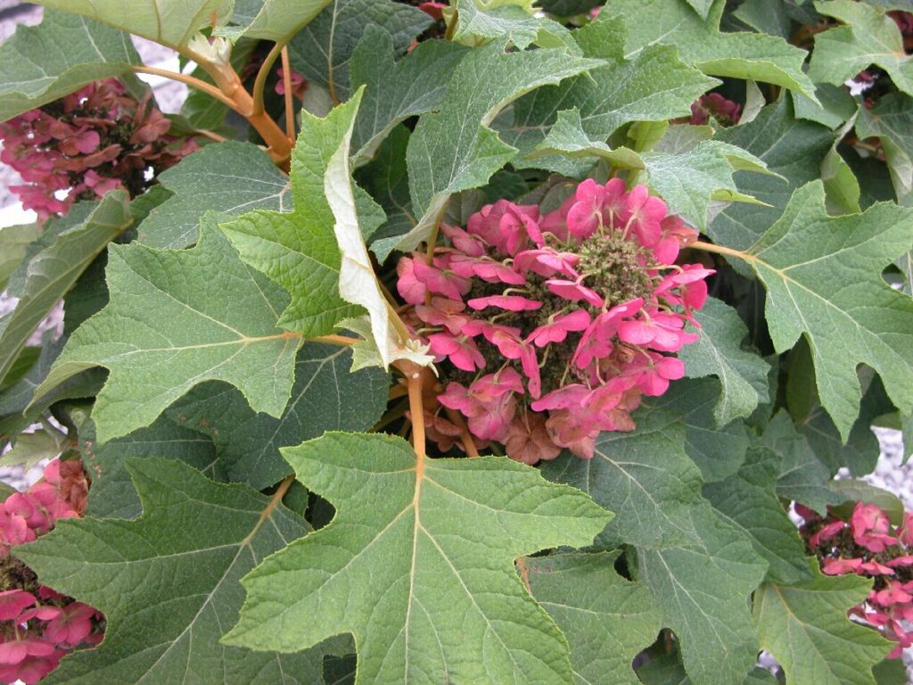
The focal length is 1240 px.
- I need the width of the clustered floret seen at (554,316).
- 5.2 inches
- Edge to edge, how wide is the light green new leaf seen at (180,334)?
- 4.2 inches
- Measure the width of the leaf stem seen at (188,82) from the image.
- 0.2 inches
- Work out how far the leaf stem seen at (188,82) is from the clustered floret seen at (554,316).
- 8.9 inches
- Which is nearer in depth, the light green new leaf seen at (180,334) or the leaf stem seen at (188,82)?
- the light green new leaf
